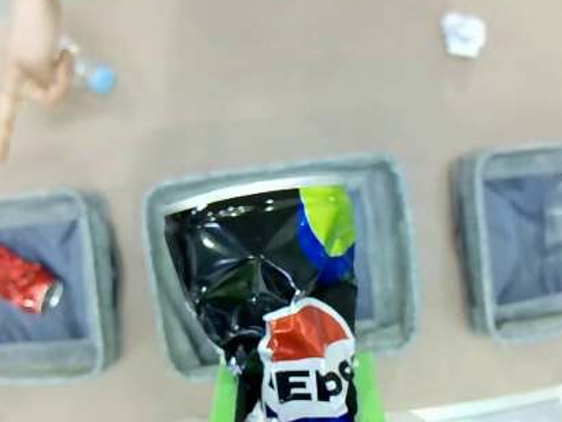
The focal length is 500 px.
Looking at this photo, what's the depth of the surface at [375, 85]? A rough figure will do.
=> about 0.61 m
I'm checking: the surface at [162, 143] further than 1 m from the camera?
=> no
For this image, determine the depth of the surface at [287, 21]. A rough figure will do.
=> about 0.62 m
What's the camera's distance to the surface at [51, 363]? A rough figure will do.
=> about 0.59 m
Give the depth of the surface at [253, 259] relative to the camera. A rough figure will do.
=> about 0.12 m
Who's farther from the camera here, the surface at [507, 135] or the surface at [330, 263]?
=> the surface at [507, 135]
